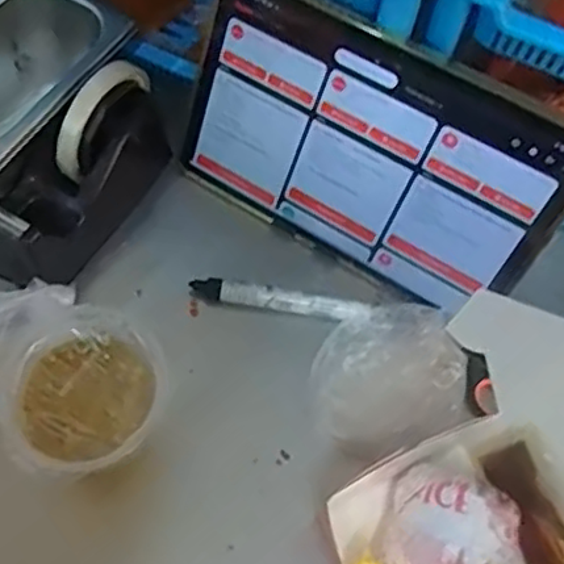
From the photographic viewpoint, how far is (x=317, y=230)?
542 millimetres

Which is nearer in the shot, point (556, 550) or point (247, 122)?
point (556, 550)

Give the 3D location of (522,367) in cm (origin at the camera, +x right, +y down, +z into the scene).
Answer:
(13.2, 4.7, 42.5)

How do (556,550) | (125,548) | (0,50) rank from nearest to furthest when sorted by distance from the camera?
(556,550)
(125,548)
(0,50)

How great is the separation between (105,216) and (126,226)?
1.9cm

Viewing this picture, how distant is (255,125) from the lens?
20.42 inches

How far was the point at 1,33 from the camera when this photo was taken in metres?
0.524

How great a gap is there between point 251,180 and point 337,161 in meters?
0.070

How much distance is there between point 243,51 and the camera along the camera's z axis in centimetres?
48.8

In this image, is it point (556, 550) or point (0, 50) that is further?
point (0, 50)

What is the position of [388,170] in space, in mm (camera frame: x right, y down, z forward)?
(69, -73, 490)

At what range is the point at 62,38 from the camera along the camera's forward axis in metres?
0.564

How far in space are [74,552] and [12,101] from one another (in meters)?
0.338

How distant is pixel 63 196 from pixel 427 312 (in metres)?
0.267

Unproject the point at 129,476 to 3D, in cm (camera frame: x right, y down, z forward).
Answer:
(-9.9, 12.6, 48.0)

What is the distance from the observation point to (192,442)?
49.1cm

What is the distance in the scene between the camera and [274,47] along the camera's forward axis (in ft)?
1.563

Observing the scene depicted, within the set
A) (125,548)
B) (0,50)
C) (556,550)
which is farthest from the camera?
(0,50)

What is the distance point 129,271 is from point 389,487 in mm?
243

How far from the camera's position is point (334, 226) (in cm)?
53.5

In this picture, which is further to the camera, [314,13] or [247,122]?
[247,122]

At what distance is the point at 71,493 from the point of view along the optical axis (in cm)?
46.9

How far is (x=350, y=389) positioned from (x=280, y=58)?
22.3 cm
